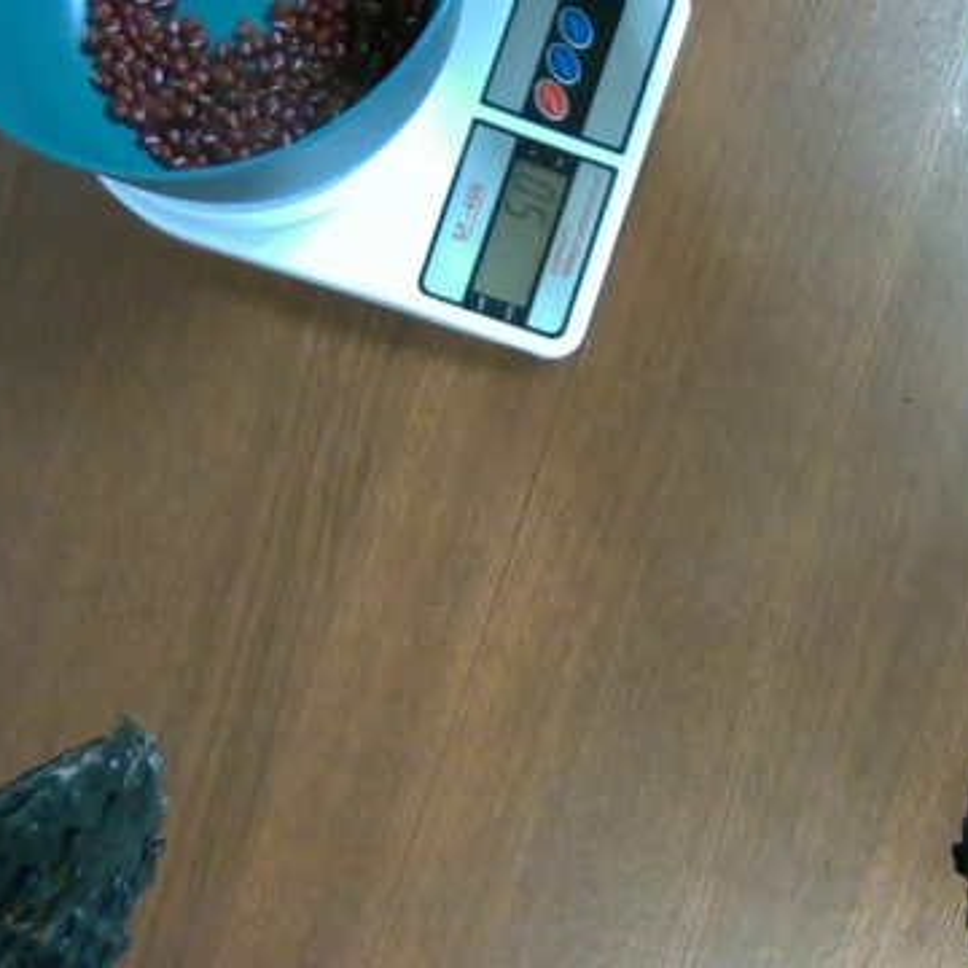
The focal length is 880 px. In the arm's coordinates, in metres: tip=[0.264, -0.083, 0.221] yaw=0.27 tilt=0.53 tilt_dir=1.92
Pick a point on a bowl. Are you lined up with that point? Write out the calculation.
Bowl: at (4, 55)
Where the gripper would land: (604, 622)
Error right in the image ~ -0.185 m
Error up in the image ~ 0.179 m
Image right, in the arm's axes = (cos(yaw), sin(yaw)) = (cos(0.27), sin(0.27)) = (0.964, 0.267)
Image up, in the arm's axes = (-sin(yaw), cos(yaw)) = (-0.267, 0.964)
Move = error right * image right + error up * image up = -0.185 * (0.964, 0.267) + 0.179 * (-0.267, 0.964) = (-0.226, 0.123) m
Target = tip + move = (0.264, -0.083) + (-0.226, 0.123) = (0.038, 0.040) m
Length of the move = sqrt((-0.226)**2 + 0.123**2) = 0.257 m
Lined up (within 0.02 m)? 0.257 >= 0.02, so no
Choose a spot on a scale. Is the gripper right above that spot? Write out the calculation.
Scale: at (463, 229)
Where the gripper would land: (604, 622)
Error right in the image ~ -0.052 m
Error up in the image ~ 0.143 m
Image right, in the arm's axes = (cos(yaw), sin(yaw)) = (cos(0.27), sin(0.27)) = (0.964, 0.267)
Image up, in the arm's axes = (-sin(yaw), cos(yaw)) = (-0.267, 0.964)
Move = error right * image right + error up * image up = -0.052 * (0.964, 0.267) + 0.143 * (-0.267, 0.964) = (-0.088, 0.124) m
Target = tip + move = (0.264, -0.083) + (-0.088, 0.124) = (0.176, 0.041) m
Length of the move = sqrt((-0.088)**2 + 0.124**2) = 0.152 m
Lined up (within 0.02 m)? 0.152 >= 0.02, so no
